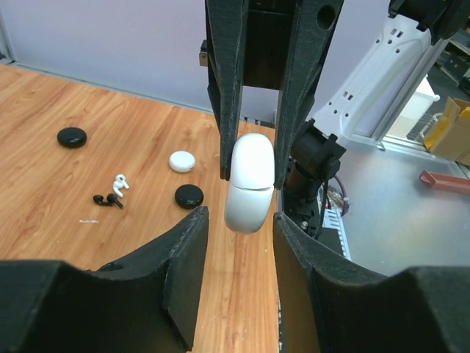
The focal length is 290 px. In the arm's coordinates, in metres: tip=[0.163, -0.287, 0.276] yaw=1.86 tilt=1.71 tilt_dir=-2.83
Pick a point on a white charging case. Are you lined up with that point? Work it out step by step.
White charging case: at (252, 170)
Spot straight below the gripper: (238, 214)
Gap right in the image ≈ 0.000 m
Gap up in the image ≈ -0.004 m
Image right, in the arm's axes = (cos(yaw), sin(yaw)) = (cos(1.86), sin(1.86)) = (-0.285, 0.958)
Image up, in the arm's axes = (-sin(yaw), cos(yaw)) = (-0.958, -0.285)
Move = gap right × image right + gap up × image up = 0.000 × (-0.285, 0.958) + (-0.004) × (-0.958, -0.285) = (0.004, 0.001) m
New position = tip + move = (0.163, -0.287) + (0.004, 0.001) = (0.167, -0.286) m
Length of the move = √(0.004² + 0.001²) = 0.004 m
Lined up (within 0.02 m)? 0.004 < 0.02, so yes
